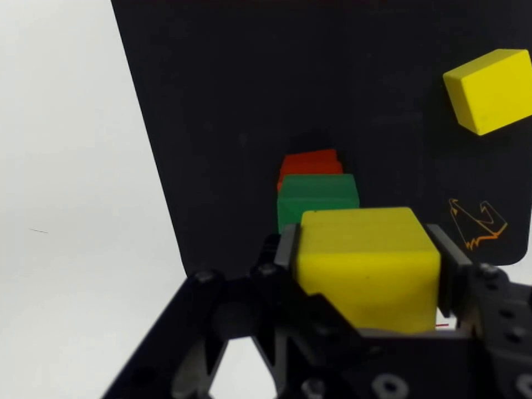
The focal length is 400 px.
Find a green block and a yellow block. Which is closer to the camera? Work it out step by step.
Green block: pixel (310, 192), depth ≈ 25.7 cm
Yellow block: pixel (492, 87), depth ≈ 30.6 cm
Depths: 25.7 < 30.6
Closer: green block
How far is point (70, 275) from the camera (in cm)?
48.9
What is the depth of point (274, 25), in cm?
35.5
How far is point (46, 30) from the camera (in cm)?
37.7
